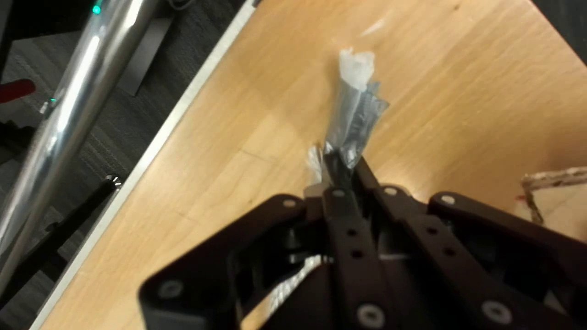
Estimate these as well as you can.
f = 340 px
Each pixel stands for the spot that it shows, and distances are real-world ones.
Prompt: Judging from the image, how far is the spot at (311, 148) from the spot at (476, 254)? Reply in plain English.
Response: Measured point to point, the spot at (311, 148) and the spot at (476, 254) are 99 mm apart.

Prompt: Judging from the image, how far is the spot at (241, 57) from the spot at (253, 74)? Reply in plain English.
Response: Measured point to point, the spot at (241, 57) and the spot at (253, 74) are 10 mm apart.

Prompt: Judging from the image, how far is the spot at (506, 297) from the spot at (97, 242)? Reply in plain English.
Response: Measured point to point, the spot at (506, 297) and the spot at (97, 242) are 234 mm apart.

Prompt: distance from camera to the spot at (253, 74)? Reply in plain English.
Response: The scene depth at the spot at (253, 74) is 173 mm.

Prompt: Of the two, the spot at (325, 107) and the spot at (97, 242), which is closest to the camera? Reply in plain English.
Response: Of the spot at (325, 107) and the spot at (97, 242), the one in front from the camera's view is the spot at (325, 107).

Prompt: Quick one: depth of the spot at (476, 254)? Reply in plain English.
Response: Measured from the camera, the spot at (476, 254) is 109 mm away.

